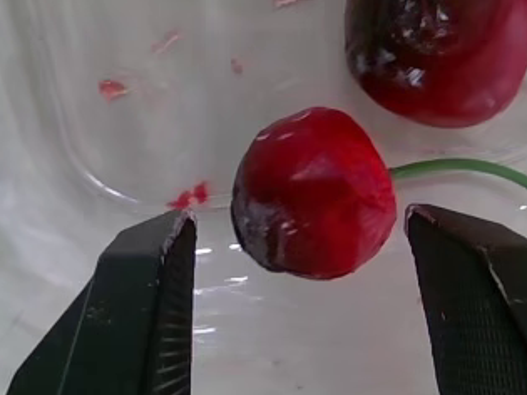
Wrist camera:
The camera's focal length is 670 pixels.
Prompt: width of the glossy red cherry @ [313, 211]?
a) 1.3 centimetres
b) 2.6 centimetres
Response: b

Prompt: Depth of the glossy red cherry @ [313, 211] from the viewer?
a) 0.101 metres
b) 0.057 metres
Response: a

